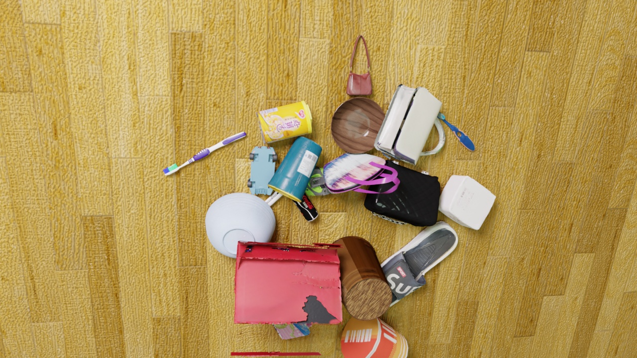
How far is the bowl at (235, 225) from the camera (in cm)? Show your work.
Edges: (204, 224), (275, 224)
Real size ≈ 14.8 cm
Size in the image = 275 - 204 = 71 px
Focal length ≈ 460 px
Distance from the camera = focal length * real size / size in the image = 460 * 14.8 / 71 = 95.9 cm
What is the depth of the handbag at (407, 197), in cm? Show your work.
Edges: (368, 187), (438, 212)
Real size ≈ 16.6 cm
Size in the image = sqrt((438 - 368)^2 + (212 - 187)^2) = 74 px
Distance from the camera = focal length * real size / size in the image = 460 * 16.6 / 74 = 103.2 cm
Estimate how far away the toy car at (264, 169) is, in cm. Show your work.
Edges: (264, 146), (260, 193)
Real size ≈ 10.0 cm
Size in the image = sqrt((264 - 260)^2 + (193 - 146)^2) = 47 px
Distance from the camera = focal length * real size / size in the image = 460 * 10.0 / 47 = 97.9 cm
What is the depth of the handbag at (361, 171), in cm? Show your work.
Edges: (322, 173), (397, 173)
Real size ≈ 15.1 cm
Size in the image = 397 - 322 = 75 px
Distance from the camera = focal length * real size / size in the image = 460 * 15.1 / 75 = 92.6 cm
